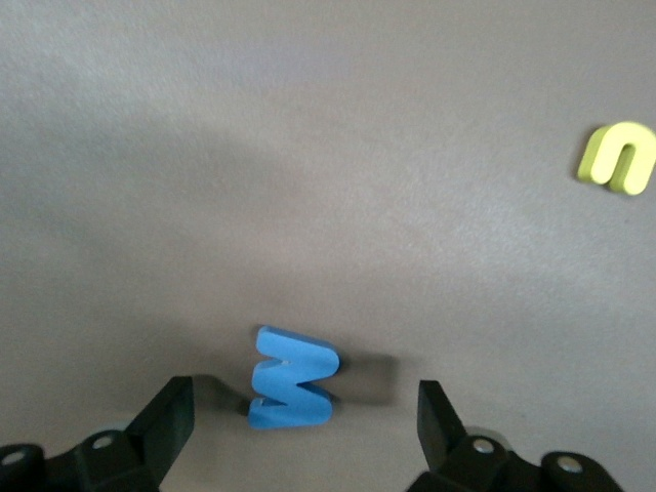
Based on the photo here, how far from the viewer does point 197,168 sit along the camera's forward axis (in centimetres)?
14.1

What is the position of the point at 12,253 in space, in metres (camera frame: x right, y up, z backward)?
(-0.112, -0.001, -0.139)

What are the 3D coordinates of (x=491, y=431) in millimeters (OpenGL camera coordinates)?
(68, -76, -167)

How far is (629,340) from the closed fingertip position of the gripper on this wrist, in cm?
13.9

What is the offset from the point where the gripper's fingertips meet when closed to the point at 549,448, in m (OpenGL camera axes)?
(0.105, -0.023, -0.006)

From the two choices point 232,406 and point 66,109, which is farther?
point 232,406

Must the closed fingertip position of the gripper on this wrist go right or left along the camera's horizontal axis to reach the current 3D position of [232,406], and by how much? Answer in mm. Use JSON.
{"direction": "left", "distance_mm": 28}

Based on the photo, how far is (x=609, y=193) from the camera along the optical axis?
0.16 metres

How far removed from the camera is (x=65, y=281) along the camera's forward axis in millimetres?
142

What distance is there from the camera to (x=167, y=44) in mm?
134

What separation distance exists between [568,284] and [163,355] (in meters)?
0.16

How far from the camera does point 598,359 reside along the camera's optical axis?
16.6 cm

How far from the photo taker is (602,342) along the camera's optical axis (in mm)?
165

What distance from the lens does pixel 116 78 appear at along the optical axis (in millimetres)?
134

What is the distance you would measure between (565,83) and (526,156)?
3.0cm

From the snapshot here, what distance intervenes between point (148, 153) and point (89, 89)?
1.09 inches

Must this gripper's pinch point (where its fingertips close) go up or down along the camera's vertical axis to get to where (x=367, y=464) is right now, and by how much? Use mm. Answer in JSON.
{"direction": "down", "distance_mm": 27}

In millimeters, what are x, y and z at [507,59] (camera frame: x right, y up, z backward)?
(65, 70, -146)

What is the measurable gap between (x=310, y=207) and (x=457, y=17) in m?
0.09

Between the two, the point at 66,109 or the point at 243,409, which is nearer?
the point at 66,109

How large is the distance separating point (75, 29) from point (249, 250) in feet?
0.31

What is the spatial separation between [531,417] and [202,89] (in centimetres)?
18.4

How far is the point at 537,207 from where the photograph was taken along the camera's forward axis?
0.15m

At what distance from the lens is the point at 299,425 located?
0.499 feet
